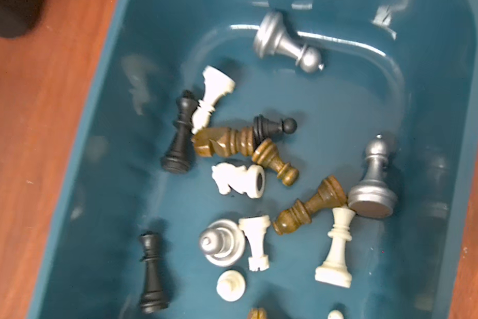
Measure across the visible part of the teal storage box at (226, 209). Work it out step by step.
True span ≈ 16.7 cm
Edge pixels: (64, 179), (459, 253)
Span in the image = √((459 − 64)² + (253 − 179)²) = 402 px
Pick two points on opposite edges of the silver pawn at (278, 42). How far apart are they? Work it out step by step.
True span ≈ 3.7 cm
Edge pixels: (260, 25), (308, 72)
Span in the image = √((308 − 260)² + (72 − 25)²) = 67 px
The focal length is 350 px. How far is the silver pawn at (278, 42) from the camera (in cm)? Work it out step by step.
Depth = focal length × true span ÷ span in the image = 350 × 3.7 ÷ 67 = 19.3 cm
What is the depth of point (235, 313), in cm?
20.1
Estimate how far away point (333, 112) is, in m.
0.21
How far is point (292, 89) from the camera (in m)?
0.21
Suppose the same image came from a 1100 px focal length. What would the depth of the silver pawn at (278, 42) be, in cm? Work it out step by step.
Depth = focal length × true span ÷ span in the image = 1100 × 3.7 ÷ 67 = 60.7 cm
